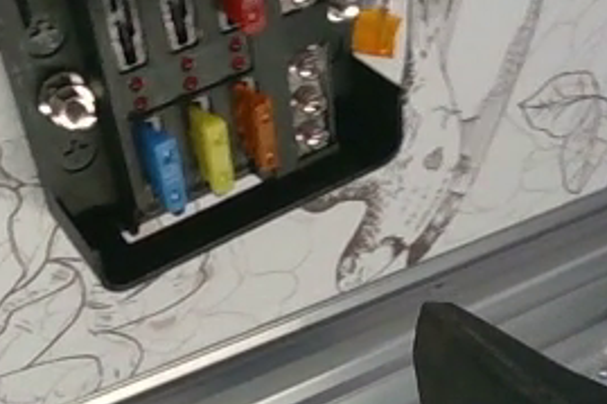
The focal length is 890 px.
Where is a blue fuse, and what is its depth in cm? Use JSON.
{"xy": [163, 168], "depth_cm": 19.5}
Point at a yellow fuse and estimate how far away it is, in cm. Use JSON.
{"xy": [208, 129], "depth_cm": 19.7}
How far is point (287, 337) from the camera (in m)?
0.302
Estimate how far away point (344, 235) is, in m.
0.290
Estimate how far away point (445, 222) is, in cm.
31.4
